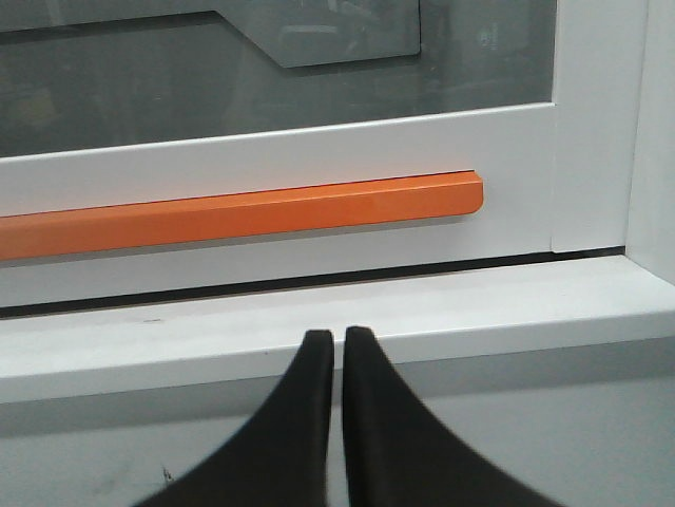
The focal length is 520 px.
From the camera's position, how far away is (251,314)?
34.4 centimetres

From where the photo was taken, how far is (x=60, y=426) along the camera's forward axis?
0.334 m

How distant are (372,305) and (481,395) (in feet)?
0.301

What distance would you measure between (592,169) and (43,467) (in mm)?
411

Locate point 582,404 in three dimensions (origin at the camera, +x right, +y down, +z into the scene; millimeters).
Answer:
(152, 103, 326)

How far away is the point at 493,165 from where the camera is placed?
341mm

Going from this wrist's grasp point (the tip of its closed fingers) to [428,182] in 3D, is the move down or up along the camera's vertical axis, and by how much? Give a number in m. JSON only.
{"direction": "up", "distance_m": 0.066}

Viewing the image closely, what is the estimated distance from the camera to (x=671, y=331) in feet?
1.037

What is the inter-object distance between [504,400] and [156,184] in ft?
0.886

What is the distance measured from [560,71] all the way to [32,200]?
13.54 inches

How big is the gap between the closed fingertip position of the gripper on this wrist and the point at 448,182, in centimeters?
23.0

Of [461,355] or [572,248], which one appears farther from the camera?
[572,248]

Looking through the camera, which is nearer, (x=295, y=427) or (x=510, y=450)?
(x=295, y=427)

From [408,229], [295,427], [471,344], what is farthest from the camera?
[408,229]

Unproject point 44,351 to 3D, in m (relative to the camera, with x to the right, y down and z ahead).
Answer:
(-0.182, 0.070, 0.322)

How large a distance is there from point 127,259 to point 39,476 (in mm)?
157

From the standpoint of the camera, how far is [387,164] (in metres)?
0.345

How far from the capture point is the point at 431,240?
358 mm

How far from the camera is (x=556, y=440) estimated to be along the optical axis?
353 mm

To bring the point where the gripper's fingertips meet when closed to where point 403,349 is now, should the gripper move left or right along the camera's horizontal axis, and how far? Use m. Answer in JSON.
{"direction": "right", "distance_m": 0.039}

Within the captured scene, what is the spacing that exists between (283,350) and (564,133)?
22.2 centimetres

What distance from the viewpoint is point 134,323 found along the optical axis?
34.4 cm

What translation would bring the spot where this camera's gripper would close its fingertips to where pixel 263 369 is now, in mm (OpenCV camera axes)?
(-47, 52, 204)

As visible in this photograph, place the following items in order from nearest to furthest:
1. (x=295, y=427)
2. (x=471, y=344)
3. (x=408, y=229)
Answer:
(x=295, y=427)
(x=471, y=344)
(x=408, y=229)

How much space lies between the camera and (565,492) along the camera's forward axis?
0.363 meters

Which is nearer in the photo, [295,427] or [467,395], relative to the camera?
[295,427]

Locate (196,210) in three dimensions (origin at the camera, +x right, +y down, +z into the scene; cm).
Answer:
(-9.0, -1.7, 33.0)
